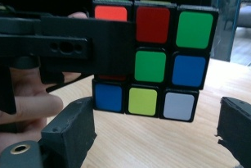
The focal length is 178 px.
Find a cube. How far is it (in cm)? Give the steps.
Position in the image: (153, 60)
Opposite edges: (148, 82), (151, 51)
Size in the image = √((151 - 148)² + (82 - 51)²) = 31 px
True size ≈ 1.2 cm
Depth = focal length · true size / size in the image = 178 · 1.2 / 31 = 6.9 cm
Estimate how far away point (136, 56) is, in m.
0.070
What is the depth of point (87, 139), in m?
0.101
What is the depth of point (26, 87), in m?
0.138
